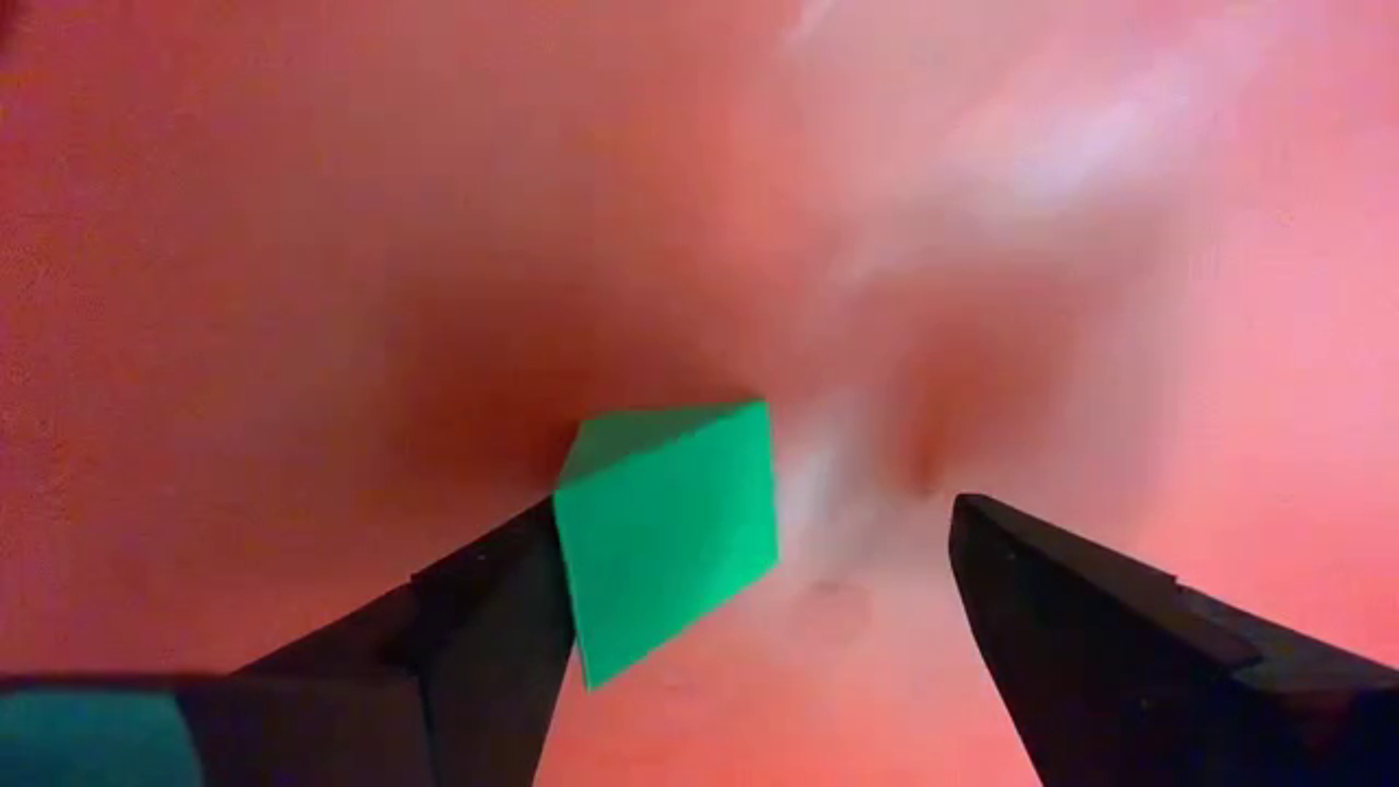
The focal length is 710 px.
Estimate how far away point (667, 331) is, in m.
0.112
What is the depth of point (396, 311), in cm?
11.0
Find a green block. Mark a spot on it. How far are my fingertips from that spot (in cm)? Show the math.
Where the fingertips would meet: pixel (771, 524), depth ≈ 11.0 cm
Green block: pixel (663, 499), depth ≈ 9.8 cm
Ahead = object depth − fingertip depth = 9.8 − 11.0 = -1.2 cm
Right of the fingertips ≈ -1.6 cm
Down from the fingertips ≈ -0.5 cm
Total distance = √(ahead² + right² + down²) = √((-1.2)² + (-1.6)² + (-0.5)²) = 2.1 cm
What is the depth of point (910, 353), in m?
0.115
